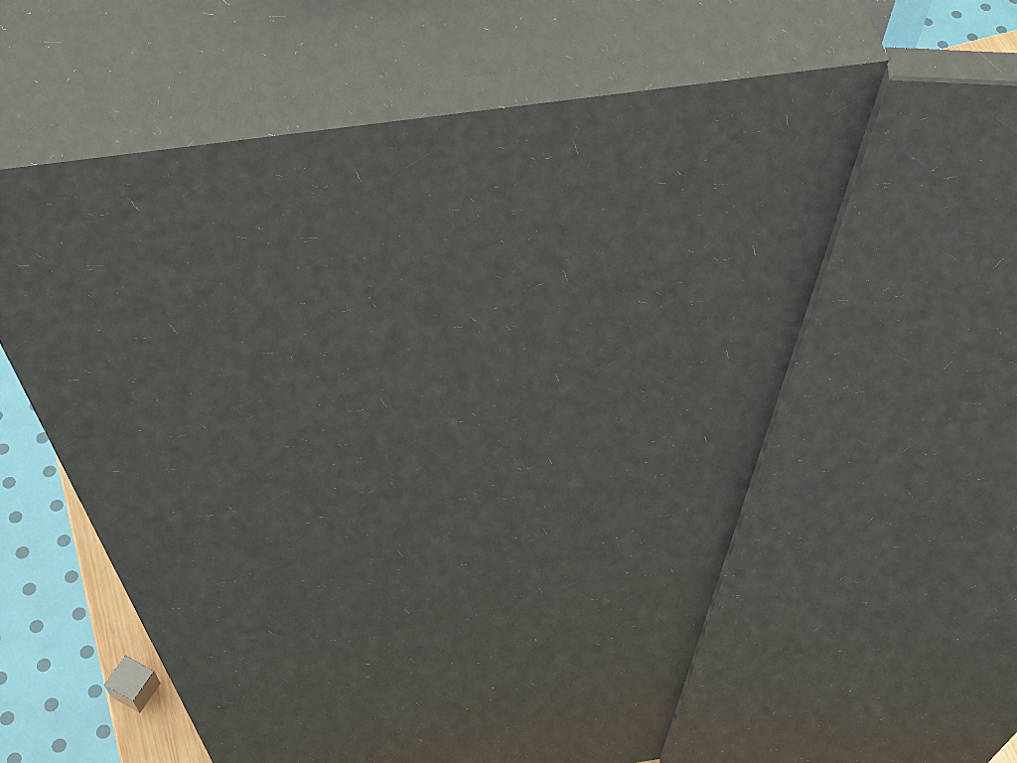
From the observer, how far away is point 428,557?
715 mm

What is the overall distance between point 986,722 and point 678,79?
0.635 meters

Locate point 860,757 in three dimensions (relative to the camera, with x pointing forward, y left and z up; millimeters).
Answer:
(1024, -242, -258)

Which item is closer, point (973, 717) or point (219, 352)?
point (219, 352)

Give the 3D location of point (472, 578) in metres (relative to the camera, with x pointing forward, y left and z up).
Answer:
(0.745, 0.018, -0.098)

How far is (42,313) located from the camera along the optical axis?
50.0 centimetres

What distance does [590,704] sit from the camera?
0.941 m

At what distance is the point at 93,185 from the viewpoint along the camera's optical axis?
1.478ft

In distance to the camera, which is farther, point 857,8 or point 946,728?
point 946,728

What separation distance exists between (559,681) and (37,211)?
52.6 cm

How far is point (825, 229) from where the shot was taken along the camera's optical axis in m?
0.539

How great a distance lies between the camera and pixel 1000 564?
2.475 feet

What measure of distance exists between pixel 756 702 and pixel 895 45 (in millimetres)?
1006

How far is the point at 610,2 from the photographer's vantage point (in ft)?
1.567

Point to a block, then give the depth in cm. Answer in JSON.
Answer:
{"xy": [132, 684], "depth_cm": 106.6}

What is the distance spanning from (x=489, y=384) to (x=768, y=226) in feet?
0.424

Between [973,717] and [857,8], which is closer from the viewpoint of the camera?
[857,8]

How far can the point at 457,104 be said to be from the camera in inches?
17.85
